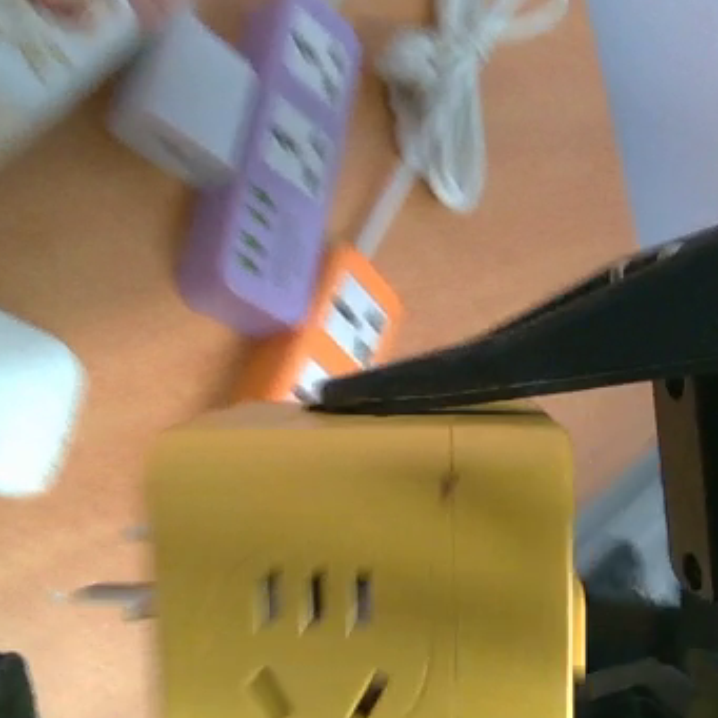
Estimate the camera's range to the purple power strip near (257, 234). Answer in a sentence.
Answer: The purple power strip near (257, 234) has a depth from the camera of 345 mm.
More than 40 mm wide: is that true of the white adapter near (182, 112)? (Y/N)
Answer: Y.
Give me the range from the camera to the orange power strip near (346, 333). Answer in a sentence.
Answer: The estimated depth of the orange power strip near (346, 333) from the camera is 374 mm.
